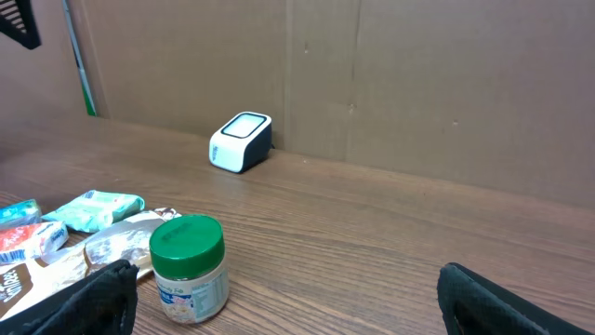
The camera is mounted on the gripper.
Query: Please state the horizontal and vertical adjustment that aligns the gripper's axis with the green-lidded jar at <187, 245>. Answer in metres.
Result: You'd move 0.096 metres to the left and 0.103 metres down.
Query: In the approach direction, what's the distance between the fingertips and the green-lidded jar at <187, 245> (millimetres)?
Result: About 141 millimetres, forward only.
